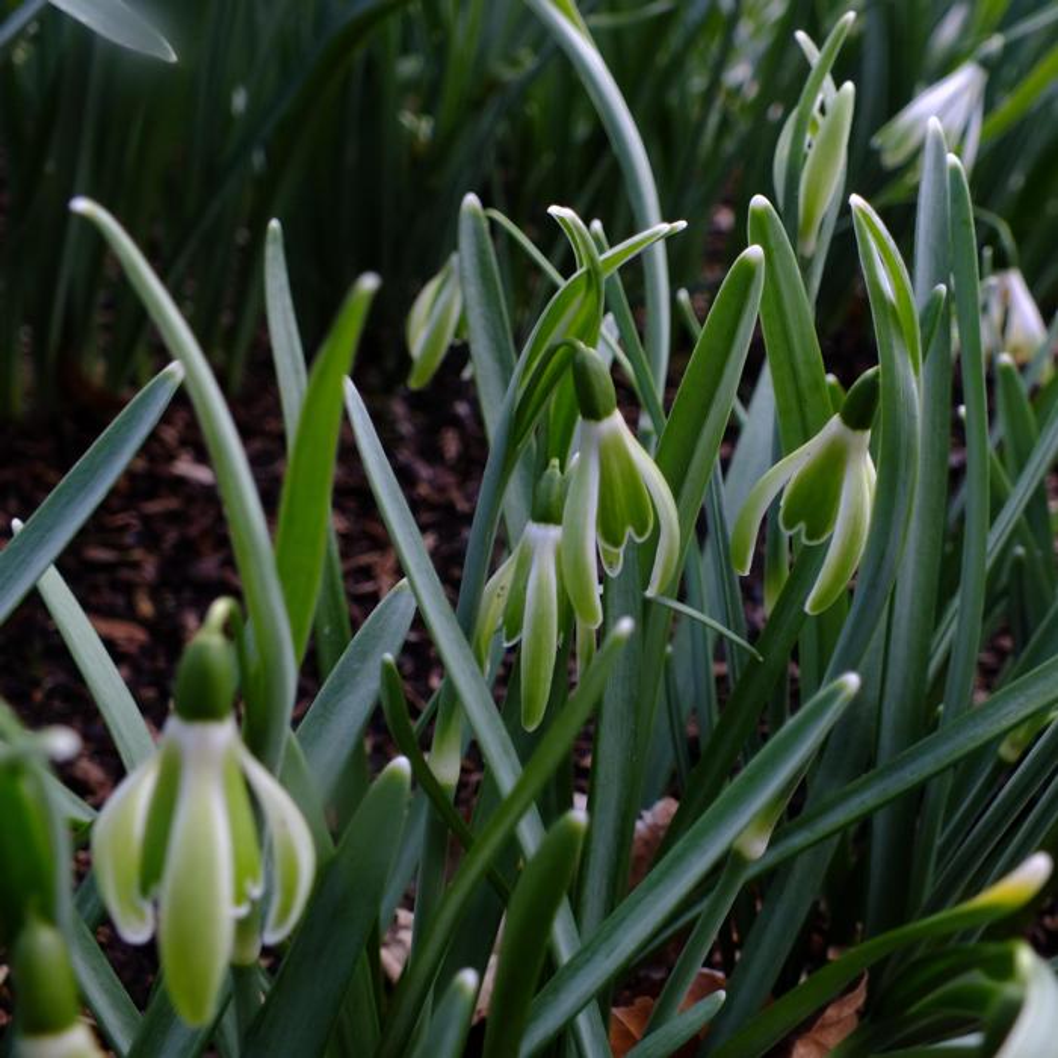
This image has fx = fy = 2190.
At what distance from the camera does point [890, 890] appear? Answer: Approximately 30.9 centimeters
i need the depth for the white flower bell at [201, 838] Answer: Approximately 19.1 centimeters
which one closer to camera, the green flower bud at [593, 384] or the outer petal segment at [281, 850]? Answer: The outer petal segment
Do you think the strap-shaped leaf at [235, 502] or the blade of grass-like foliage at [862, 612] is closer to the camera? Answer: The strap-shaped leaf
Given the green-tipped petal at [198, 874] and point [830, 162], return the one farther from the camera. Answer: Point [830, 162]
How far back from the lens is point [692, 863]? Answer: Approximately 24.8 centimeters
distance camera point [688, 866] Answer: Approximately 24.8 centimeters
